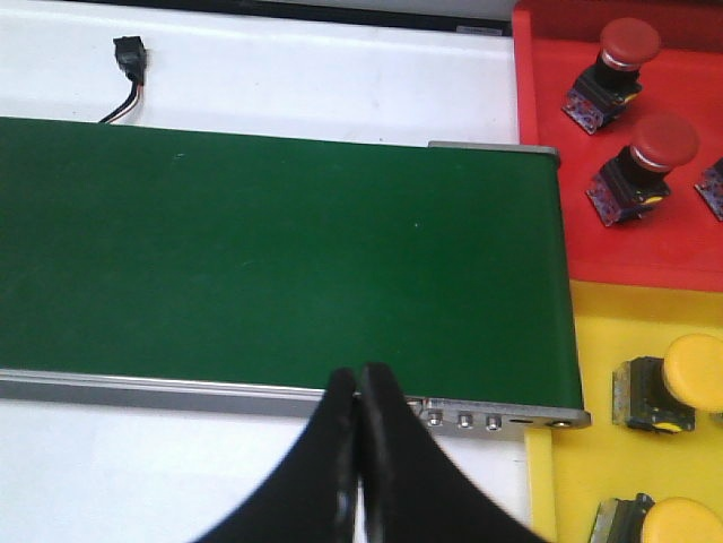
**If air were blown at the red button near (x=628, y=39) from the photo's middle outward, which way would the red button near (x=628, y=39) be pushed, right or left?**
Right.

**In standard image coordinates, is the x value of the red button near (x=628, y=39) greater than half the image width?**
Yes.

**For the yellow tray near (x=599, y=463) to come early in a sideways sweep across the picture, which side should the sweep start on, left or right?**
Right.

